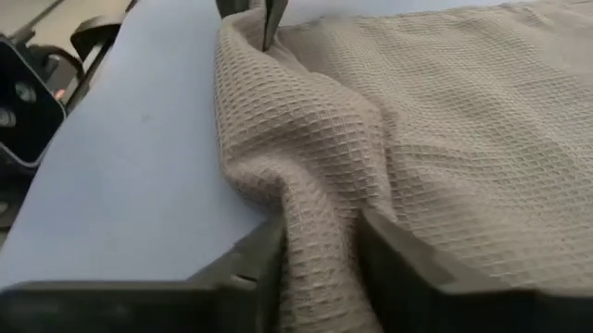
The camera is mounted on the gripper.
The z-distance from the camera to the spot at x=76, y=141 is 13.0 centimeters.
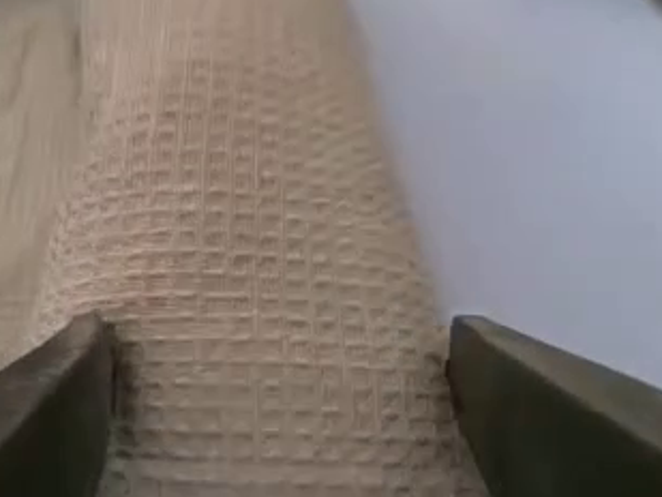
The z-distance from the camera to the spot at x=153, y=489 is 9.7 centimeters.
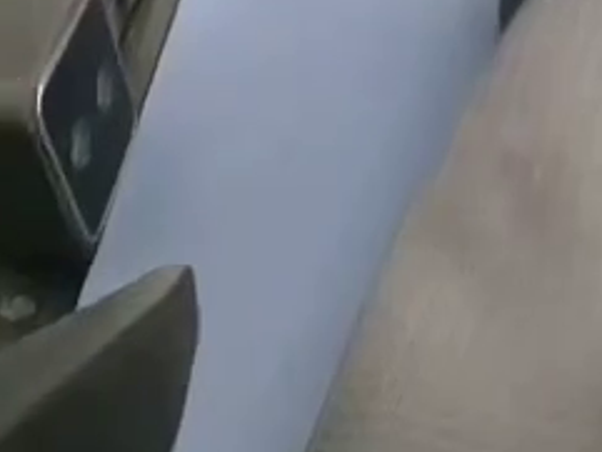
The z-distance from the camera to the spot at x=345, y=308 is 18.0 centimeters.
